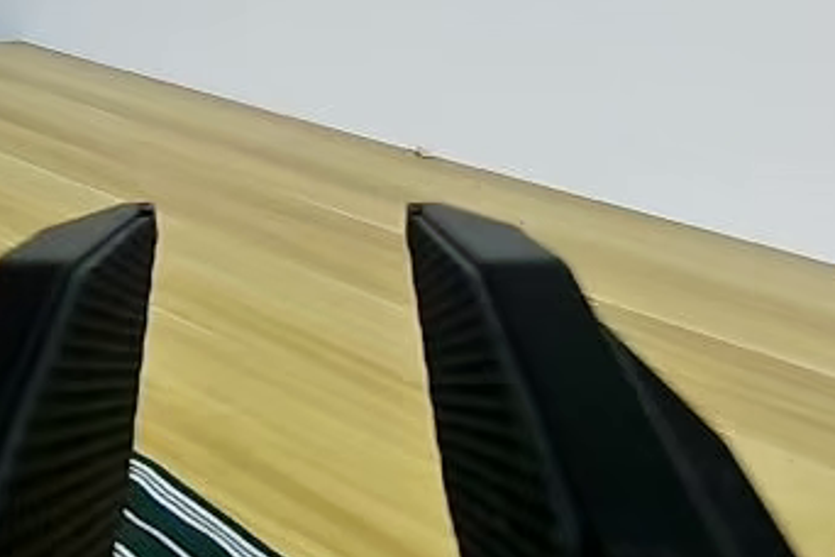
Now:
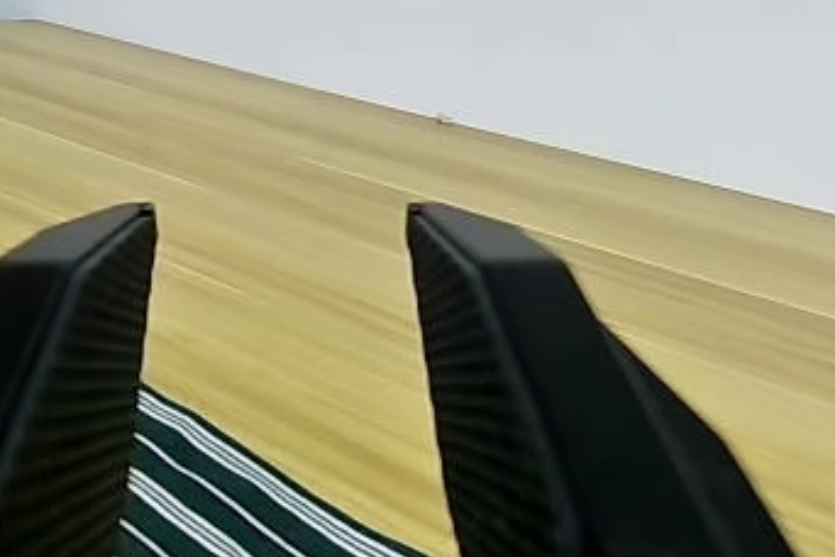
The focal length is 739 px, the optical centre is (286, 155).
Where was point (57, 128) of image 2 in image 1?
[34, 156]
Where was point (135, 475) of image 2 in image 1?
hidden
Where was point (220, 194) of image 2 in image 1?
[195, 228]
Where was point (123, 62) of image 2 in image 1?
[105, 87]
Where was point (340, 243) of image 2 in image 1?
[313, 281]
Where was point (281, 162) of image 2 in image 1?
[258, 194]
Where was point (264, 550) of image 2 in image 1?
out of view
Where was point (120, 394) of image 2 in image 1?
on the gripper
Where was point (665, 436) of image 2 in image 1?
on the gripper
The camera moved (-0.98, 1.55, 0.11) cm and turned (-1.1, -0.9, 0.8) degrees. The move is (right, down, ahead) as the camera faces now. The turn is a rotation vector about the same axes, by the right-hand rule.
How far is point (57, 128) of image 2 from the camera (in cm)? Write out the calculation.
Match in image 1: (34, 156)
Lens distortion: small
With the camera's turn undone = (34, 156) rotated by (1.1, 0.9, -0.8) degrees = (47, 145)
Parallax in y = 145 − 128 = 17 px
Pixels from centre = 145 − 155 = -10 px
Depth = (focal length × move down − pixels from centre × move ahead) ÷ parallax = (739 × 1.55 − (-10) × 0.11) ÷ 17 = (1145.45 − (-1.1)) ÷ 17 = 1146.55 ÷ 17 = 67.4 cm
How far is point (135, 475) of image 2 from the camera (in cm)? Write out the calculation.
Match in image 1: hidden, so can't triangulate
Estimated depth ≈ 29.9 cm
